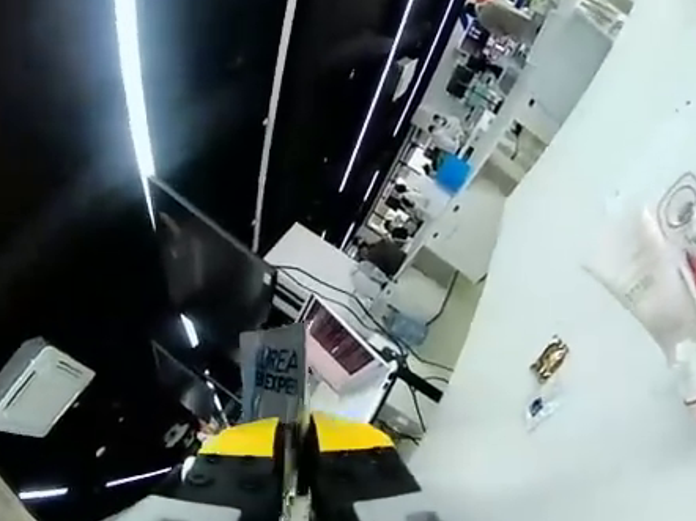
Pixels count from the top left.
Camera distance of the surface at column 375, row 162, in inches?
227.4 inches from the camera.
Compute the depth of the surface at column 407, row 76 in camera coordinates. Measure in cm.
The surface at column 407, row 76 sits about 495.0 centimetres away.
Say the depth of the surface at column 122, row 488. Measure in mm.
Maybe 3235 millimetres.
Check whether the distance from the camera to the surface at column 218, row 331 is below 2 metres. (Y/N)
Y
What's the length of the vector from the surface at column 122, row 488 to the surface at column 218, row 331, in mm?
approx 4929 millimetres
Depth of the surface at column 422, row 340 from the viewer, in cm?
Somewhere near 373.0 centimetres.
